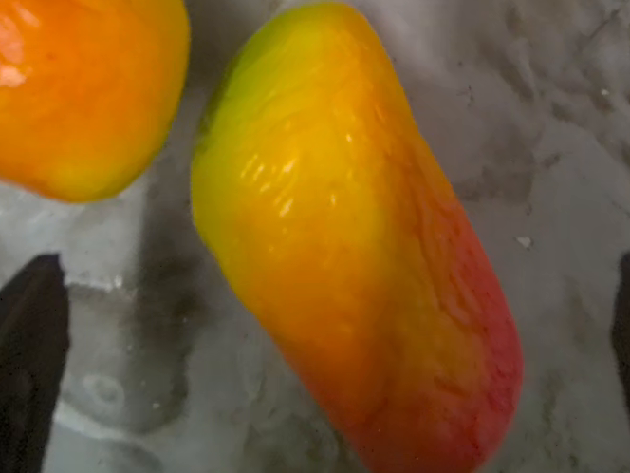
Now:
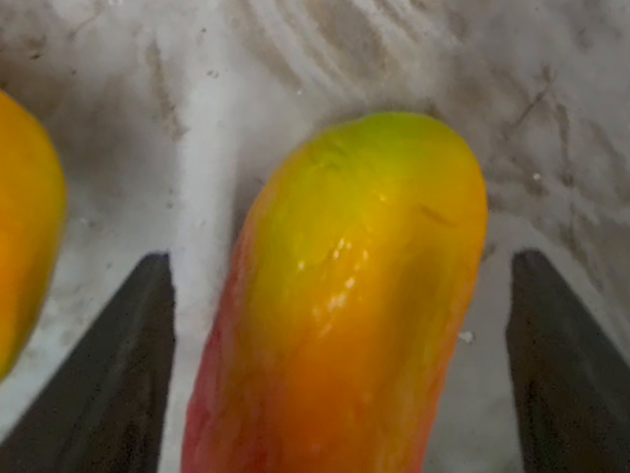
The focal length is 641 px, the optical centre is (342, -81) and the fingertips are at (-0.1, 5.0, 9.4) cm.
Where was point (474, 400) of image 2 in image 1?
[527, 301]
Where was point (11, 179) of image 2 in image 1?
out of view
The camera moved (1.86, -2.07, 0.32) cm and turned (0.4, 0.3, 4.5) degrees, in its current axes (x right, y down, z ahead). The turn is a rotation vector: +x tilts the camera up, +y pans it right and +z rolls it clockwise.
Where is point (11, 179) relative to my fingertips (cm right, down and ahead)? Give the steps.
In image 1: out of view, so can't triangulate
Depth by eye ≈ 8.6 cm
Right of the camera ≈ -4.4 cm
Down from the camera ≈ 3.3 cm
From the fingertips = (right, down, depth) - fingertips = (-4.4, 3.3, 8.6) - (-0.1, 5.0, 9.4) = (-4.3, -1.7, -0.8) cm
Between the fingers? no
